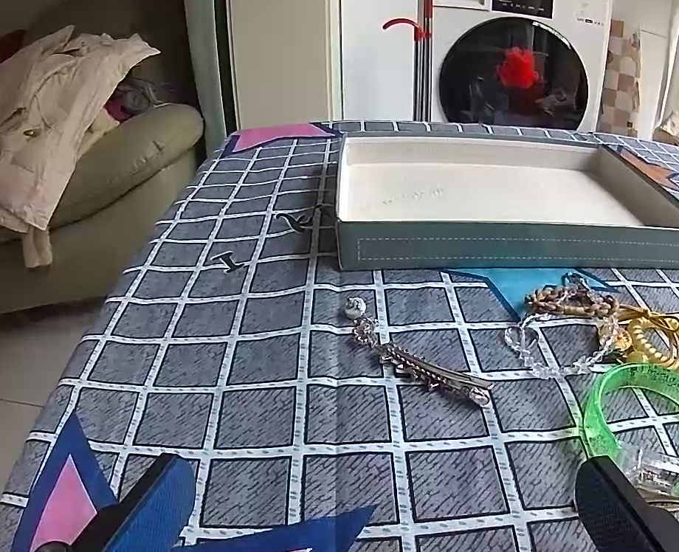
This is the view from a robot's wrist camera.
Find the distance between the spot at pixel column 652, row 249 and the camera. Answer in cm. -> Roughly 28.1 cm from the viewpoint.
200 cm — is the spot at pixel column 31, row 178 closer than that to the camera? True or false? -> True
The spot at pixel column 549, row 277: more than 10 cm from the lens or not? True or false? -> True
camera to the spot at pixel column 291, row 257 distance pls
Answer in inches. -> Estimated at 12.7 in.
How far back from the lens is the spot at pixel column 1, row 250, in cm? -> Looks like 95.0 cm.
